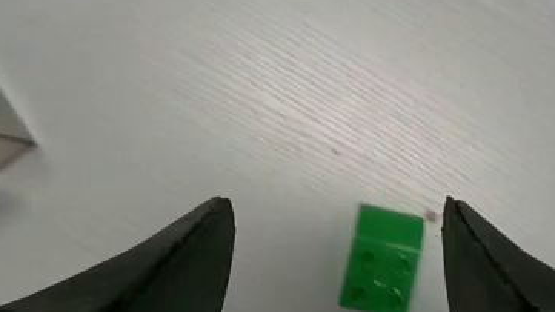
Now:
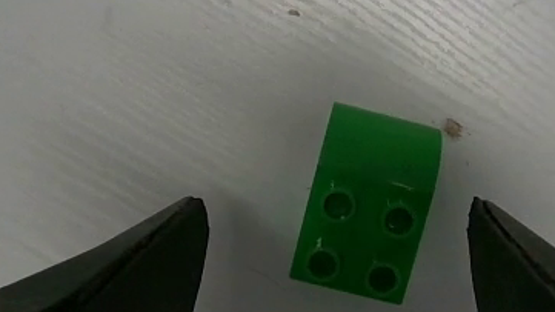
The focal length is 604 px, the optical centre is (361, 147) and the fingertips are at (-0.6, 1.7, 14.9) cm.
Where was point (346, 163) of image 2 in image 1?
[370, 235]
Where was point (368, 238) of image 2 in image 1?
[384, 278]
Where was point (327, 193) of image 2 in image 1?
[359, 251]
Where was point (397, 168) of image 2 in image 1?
[399, 236]
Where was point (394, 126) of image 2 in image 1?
[396, 215]
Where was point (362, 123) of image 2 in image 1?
[377, 213]
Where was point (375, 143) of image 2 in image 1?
[386, 223]
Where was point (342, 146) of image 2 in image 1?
[367, 226]
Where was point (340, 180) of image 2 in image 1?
[367, 244]
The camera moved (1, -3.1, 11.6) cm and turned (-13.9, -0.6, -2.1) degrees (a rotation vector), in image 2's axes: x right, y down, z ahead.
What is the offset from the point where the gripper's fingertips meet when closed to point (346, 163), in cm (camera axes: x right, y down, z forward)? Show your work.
Same point in image 1: (370, 235)
Lens distortion: small
With the camera's turn undone = (370, 235) rotated by (13.9, 0.6, 2.1) degrees = (376, 88)
Shift in y = 88 - 163 = -75 px
Pixels from centre = 88 - 147 = -59 px
Depth = (focal length * move down - pixels from centre * move ahead) / shift = (604 * (-3.1) - (-59) * 11.6) / (-75) = (-1872.4 - (-684.4)) / (-75) = -1188 / (-75) = 15.8 cm
Right of the camera = (x - centre x) * depth / focal length = (346 - 361) * 15.8 / 604 = -0.4 cm
Down from the camera = (y - centre y) * depth / focal length = (163 - 147) * 15.8 / 604 = 0.4 cm
Offset = (right, down, depth) - fingertips = (-0.4, 0.4, 15.8) - (-0.6, 1.7, 14.9) = (0.2, -1.3, 0.9) cm
Would the fingertips close on that exact spot? no
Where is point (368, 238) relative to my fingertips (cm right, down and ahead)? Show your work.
Same point in image 1: (384, 278)
Lens distortion: small
With the camera's turn undone = (384, 278) rotated by (13.9, 0.6, 2.1) degrees = (388, 130)
Shift in y = 130 - 238 = -108 px
Pixels from centre = 130 - 147 = -17 px
Depth = (focal length * move down - pixels from centre * move ahead) / shift = (604 * (-3.1) - (-17) * 11.6) / (-108) = (-1872.4 - (-197.2)) / (-108) = -1675.2 / (-108) = 15.5 cm
Right of the camera = (x - centre x) * depth / focal length = (368 - 361) * 15.5 / 604 = 0.2 cm
Down from the camera = (y - centre y) * depth / focal length = (238 - 147) * 15.5 / 604 = 2.3 cm
Offset = (right, down, depth) - fingertips = (0.2, 2.3, 15.5) - (-0.6, 1.7, 14.9) = (0.8, 0.6, 0.6) cm
Would the fingertips close on that exact spot? yes
